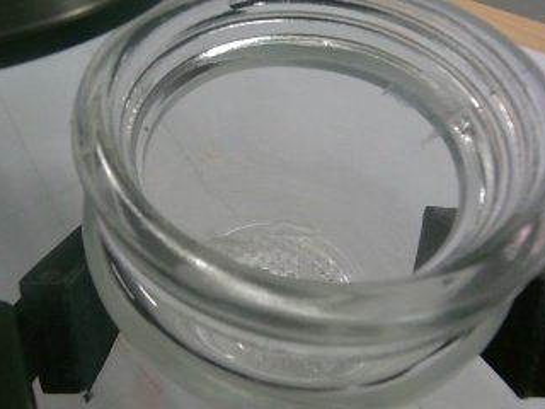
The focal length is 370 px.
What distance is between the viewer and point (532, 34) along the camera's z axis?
0.360 m

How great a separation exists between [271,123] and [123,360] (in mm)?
178

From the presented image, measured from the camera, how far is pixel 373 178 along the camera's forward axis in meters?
0.243

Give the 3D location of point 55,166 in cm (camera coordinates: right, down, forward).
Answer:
(-15.6, -2.8, 25.6)

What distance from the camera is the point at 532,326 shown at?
0.072 m

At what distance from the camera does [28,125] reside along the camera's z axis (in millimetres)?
285

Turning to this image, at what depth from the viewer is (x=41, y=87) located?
318 millimetres

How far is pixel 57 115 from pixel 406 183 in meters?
0.274

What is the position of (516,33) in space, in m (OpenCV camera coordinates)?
(0.229, -0.161, 0.362)

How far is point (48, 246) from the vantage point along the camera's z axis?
21.3cm

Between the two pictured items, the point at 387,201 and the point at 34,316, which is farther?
the point at 387,201

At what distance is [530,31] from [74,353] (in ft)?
1.484

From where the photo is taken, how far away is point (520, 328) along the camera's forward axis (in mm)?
75

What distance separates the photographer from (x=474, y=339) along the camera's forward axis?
0.078 metres

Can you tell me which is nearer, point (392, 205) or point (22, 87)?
point (392, 205)

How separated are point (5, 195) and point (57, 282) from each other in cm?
22.9

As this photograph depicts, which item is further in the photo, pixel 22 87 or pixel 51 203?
pixel 22 87
